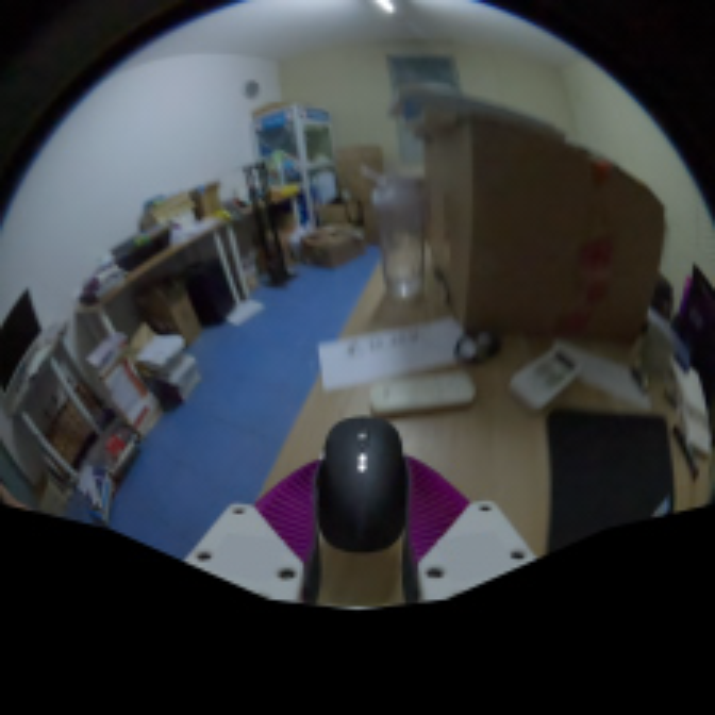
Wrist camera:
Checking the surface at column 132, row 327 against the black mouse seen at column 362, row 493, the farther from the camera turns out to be the surface at column 132, row 327.
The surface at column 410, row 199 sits 0.368 metres from the camera.
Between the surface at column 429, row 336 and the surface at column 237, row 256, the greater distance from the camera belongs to the surface at column 237, row 256.
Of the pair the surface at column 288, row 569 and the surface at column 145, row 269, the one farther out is the surface at column 145, row 269.
